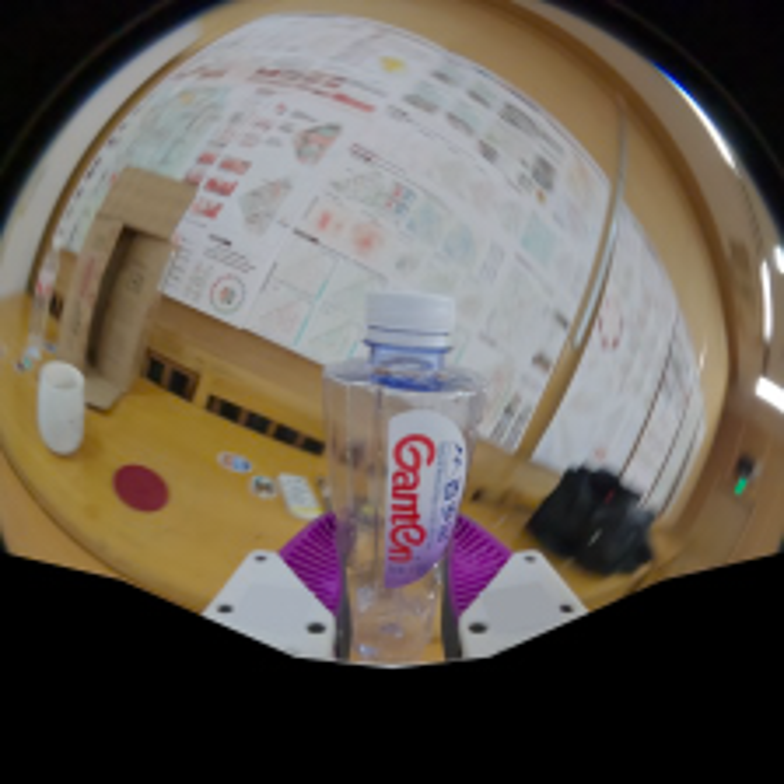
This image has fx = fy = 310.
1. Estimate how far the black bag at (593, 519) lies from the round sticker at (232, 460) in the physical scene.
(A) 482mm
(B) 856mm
B
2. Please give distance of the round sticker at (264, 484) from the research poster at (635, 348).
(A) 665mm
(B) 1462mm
B
